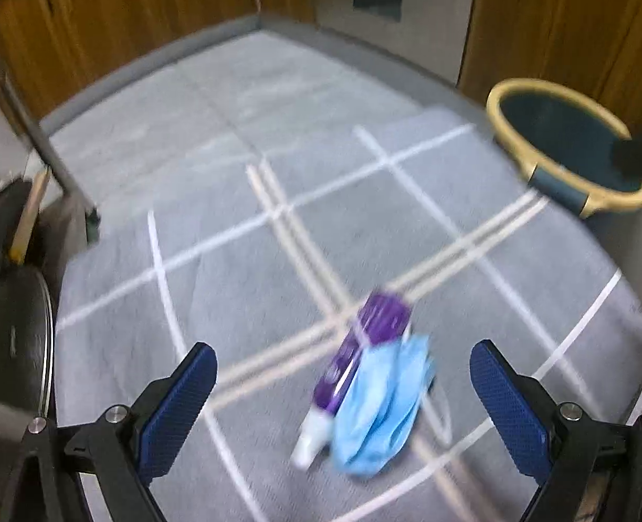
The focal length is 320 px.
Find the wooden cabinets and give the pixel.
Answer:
(581, 3)

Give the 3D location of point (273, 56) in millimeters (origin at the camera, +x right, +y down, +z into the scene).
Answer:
(-189, -760, 1023)

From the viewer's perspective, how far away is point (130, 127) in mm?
856

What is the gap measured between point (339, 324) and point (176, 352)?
130 mm

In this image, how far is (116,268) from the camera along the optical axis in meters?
0.273

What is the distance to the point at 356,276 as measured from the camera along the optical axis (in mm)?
256

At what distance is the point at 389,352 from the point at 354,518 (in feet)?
0.379

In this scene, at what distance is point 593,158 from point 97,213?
3.328 ft

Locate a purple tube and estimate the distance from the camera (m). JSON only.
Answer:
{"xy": [381, 316], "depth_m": 0.208}

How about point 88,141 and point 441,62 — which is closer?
point 441,62

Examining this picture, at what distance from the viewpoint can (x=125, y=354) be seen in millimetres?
226

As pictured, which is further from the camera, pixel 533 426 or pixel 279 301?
pixel 279 301

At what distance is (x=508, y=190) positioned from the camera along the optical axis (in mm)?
289

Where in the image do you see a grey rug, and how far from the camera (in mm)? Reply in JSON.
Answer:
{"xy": [240, 282], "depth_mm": 259}

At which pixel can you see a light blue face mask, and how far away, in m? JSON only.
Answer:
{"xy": [384, 413], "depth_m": 0.171}

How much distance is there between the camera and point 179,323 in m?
0.241

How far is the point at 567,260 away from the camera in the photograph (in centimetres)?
24.0

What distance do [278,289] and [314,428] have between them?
0.374 ft

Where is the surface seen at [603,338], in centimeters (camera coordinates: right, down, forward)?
(24.5, 6.9, 19.5)

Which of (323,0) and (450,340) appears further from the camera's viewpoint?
(323,0)

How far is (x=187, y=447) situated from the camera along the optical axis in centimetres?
18.9
